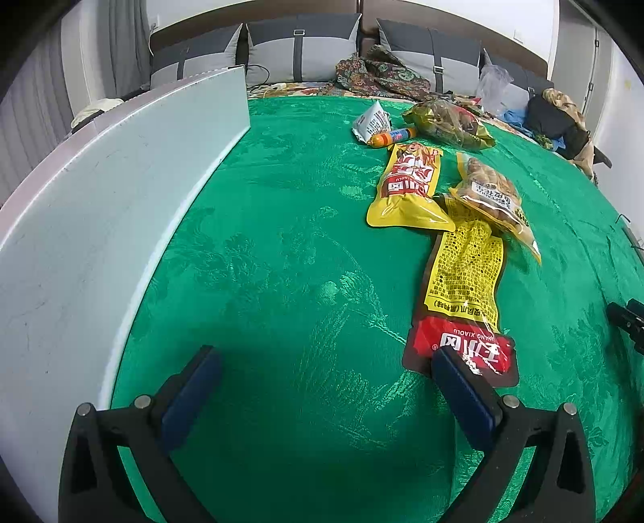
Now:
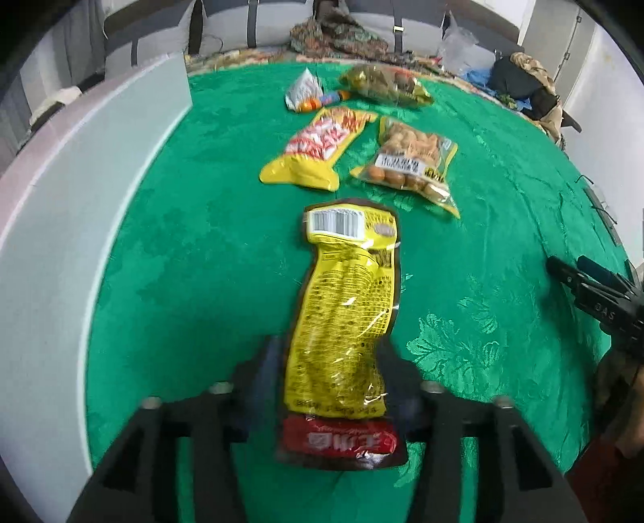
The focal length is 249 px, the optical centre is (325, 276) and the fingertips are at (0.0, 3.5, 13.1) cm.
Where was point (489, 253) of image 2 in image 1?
[565, 304]
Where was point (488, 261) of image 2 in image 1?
[565, 312]
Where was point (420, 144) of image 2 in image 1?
[502, 188]
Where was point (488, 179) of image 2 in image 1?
[552, 226]
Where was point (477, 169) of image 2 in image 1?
[542, 215]
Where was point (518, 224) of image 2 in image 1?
[582, 272]
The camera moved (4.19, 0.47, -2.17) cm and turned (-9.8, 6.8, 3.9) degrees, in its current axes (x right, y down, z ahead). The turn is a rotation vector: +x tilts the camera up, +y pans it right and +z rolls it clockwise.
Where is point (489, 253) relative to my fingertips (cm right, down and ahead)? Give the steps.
Same point in image 1: (565, 304)
Lens distortion: too large to triangulate
Depth ~ 17.1 cm
Right of the camera ~ 13.5 cm
Down from the camera ~ -1.9 cm
From the fingertips = (right, down, depth) - fingertips = (13.5, -1.9, 17.1) - (0.0, 3.5, 13.1) = (13.5, -5.4, 4.0) cm
Between the fingers? no
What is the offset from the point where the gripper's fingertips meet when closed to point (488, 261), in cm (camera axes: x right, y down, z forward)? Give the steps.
Same point in image 1: (565, 312)
Lens distortion: too large to triangulate
Depth ~ 16.7 cm
Right of the camera ~ 13.0 cm
Down from the camera ~ -1.2 cm
From the fingertips = (right, down, depth) - fingertips = (13.0, -1.2, 16.7) - (0.0, 3.5, 13.1) = (13.0, -4.7, 3.6) cm
Between the fingers? no
